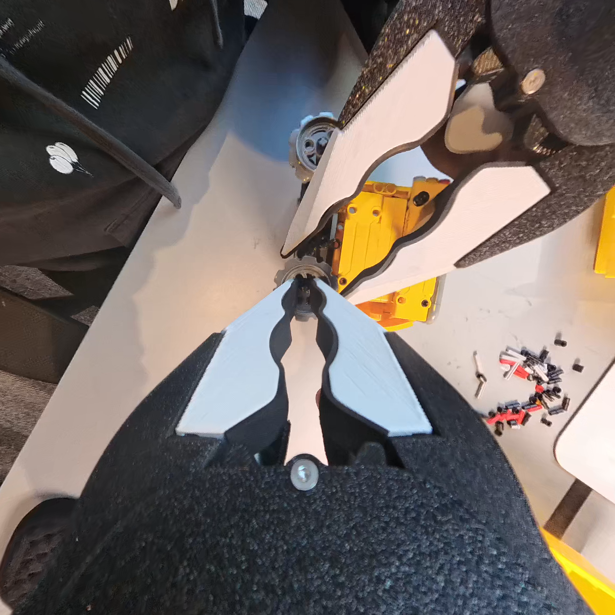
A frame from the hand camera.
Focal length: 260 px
Q: If I'm looking through this camera, how far away is the spot at x=562, y=303, in inches?
A: 12 in
Q: Looking at this photo, would you say the spot at x=157, y=247 is nearer to the camera than the spot at x=412, y=302?
A: no
Q: Give me the range from the camera to the spot at x=589, y=244. Answer in inches.
A: 12 in
Q: How much is the distance from the spot at x=68, y=100 to the spot at x=592, y=470, in inches?
A: 24 in
Q: What's the distance from my viewpoint to the spot at x=592, y=470, in inches?
A: 12 in
Q: Which of these two is further from the camera: the spot at x=581, y=382, the spot at x=68, y=100?
A: the spot at x=581, y=382
